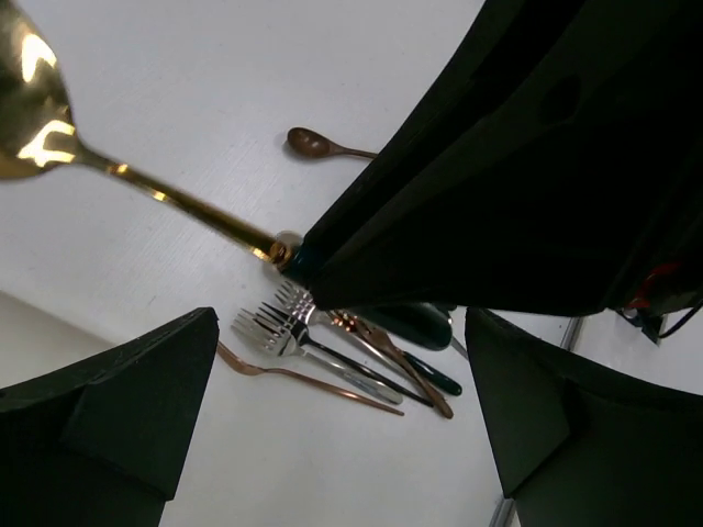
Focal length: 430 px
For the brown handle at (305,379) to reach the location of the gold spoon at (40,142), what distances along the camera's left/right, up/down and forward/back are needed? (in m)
0.233 left; 0.220 up; 0.040 back
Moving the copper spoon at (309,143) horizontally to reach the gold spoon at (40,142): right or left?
left
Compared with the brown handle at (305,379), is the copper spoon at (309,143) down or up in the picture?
up
